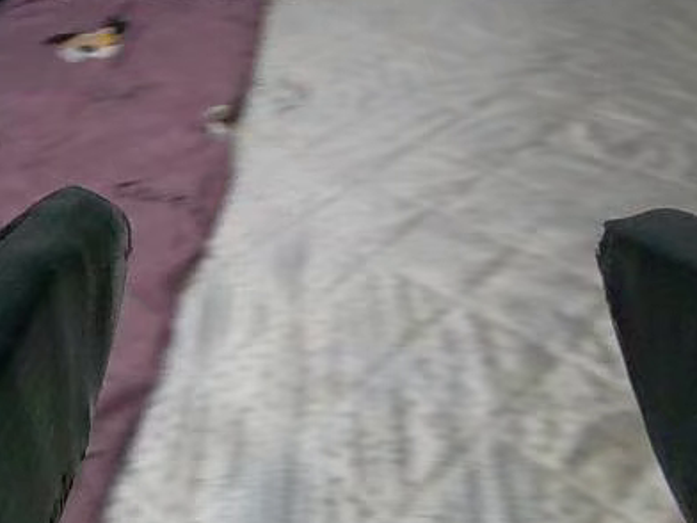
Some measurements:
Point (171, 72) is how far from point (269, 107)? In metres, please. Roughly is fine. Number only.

0.15

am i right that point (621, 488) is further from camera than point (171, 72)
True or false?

False

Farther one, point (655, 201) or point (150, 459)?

point (655, 201)

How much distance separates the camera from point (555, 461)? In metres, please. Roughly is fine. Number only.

0.52

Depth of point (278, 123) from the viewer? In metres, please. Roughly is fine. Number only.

0.89

